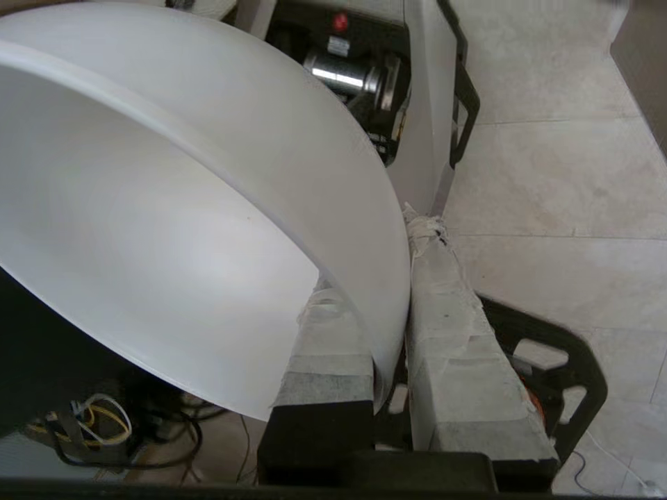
When point <518, 253> and point <534, 60> are compared by distance to the camera, the closer is point <534, 60>.
In the real scene, the tiled floor seen at <563, 263> and point <518, 253> are separated by 0.12 m, point to point.
The distance from point <514, 227> to point <461, 193> is 0.18 m.
Looking through the camera, the tiled floor seen at <563, 263> is about 1.25 m away.
Point <561, 184> lies at roughly 1.12 m from the camera.
Seen from the camera, point <514, 227> lies at a depth of 1.24 m.
Point <599, 176> has a depth from the camera of 1.08 m.
Point <620, 276> and point <534, 60> sit about 0.65 m from each other.
